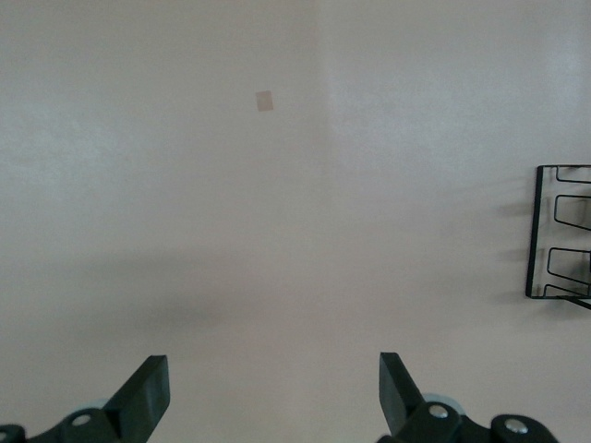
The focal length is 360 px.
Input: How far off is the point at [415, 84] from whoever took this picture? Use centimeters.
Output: 56.3 centimeters
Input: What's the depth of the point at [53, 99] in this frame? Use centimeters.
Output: 54.6 centimeters
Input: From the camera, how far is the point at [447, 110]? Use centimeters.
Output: 56.9 centimeters
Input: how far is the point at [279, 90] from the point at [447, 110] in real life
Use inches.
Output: 10.6 inches
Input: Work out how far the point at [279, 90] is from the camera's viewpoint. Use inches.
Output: 21.9 inches
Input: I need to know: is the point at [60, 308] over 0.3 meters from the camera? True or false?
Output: true
